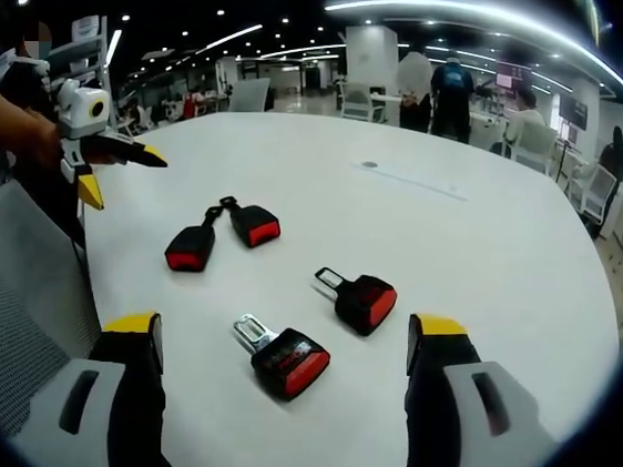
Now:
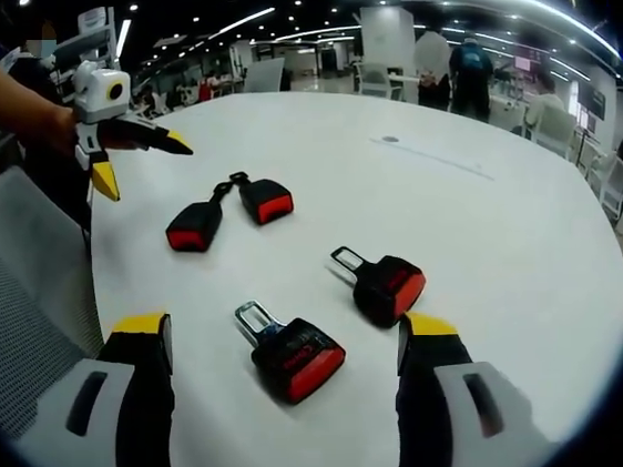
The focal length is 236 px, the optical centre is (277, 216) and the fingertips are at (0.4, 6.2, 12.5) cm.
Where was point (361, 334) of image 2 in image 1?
[343, 341]
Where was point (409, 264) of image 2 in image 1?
[382, 282]
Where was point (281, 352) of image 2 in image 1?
[275, 356]
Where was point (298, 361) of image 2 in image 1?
[290, 362]
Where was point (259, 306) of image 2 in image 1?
[255, 320]
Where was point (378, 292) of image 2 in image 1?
[356, 305]
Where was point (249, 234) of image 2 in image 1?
[241, 256]
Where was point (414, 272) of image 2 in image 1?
[386, 288]
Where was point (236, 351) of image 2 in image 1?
[236, 358]
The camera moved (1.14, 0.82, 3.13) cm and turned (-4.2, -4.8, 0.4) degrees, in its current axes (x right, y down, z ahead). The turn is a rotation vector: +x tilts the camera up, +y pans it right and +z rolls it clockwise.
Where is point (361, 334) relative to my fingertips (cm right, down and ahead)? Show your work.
Same point in image 1: (343, 341)
Lens distortion: too large to triangulate
Depth ≈ 15.8 cm
Right of the camera ≈ 6.6 cm
Down from the camera ≈ 9.1 cm
From the fingertips = (right, down, depth) − fingertips = (6.6, 9.1, 15.8) − (0.4, 6.2, 12.5) = (6.2, 2.9, 3.3) cm
Would the fingertips close on that exact spot? no
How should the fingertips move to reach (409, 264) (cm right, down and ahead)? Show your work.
Same point in image 1: (382, 282)
Lens distortion: too large to triangulate
Depth ≈ 17.0 cm
Right of the camera ≈ 11.0 cm
Down from the camera ≈ 3.9 cm
From the fingertips = (right, down, depth) − fingertips = (11.0, 3.9, 17.0) − (0.4, 6.2, 12.5) = (10.6, -2.3, 4.5) cm
Would the fingertips close on that exact spot? no
